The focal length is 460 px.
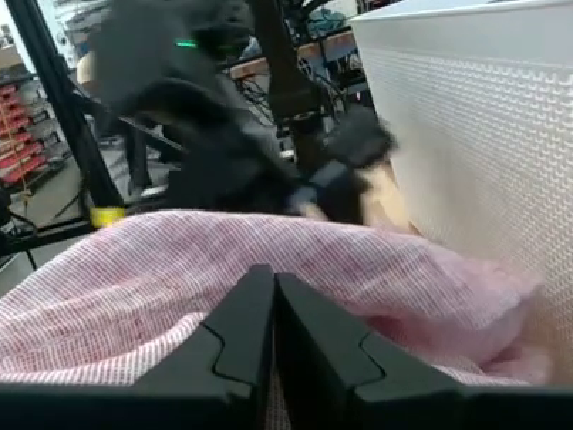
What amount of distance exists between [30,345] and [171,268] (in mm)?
39

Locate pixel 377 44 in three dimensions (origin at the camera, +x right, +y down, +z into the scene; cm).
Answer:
(7.5, -14.3, 40.2)

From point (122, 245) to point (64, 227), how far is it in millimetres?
771

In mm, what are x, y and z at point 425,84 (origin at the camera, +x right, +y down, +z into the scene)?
(92, -88, 326)

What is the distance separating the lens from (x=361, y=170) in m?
0.30

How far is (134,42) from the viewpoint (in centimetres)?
25.0

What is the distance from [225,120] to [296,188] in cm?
6.4

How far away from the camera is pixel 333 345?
0.07 metres

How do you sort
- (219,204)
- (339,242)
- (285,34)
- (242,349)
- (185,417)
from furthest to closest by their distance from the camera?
(285,34), (219,204), (339,242), (242,349), (185,417)

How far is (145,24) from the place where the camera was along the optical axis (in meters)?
0.25

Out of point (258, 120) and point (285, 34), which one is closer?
point (258, 120)

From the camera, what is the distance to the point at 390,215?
1.817 feet

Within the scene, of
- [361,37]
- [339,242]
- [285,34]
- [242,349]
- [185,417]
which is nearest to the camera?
[185,417]

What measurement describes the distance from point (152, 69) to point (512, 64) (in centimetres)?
17.2

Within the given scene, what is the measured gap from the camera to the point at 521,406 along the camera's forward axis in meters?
0.04

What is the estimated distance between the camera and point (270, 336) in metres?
0.09

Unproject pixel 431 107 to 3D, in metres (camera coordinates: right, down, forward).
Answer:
(0.099, -0.074, 0.335)

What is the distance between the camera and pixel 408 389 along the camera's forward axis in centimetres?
5.9

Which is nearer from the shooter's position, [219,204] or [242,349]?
[242,349]

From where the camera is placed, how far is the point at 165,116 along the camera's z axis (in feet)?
0.82

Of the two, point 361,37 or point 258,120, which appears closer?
point 258,120

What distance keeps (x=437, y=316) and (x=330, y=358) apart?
0.257 feet

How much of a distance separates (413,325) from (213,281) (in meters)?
0.06
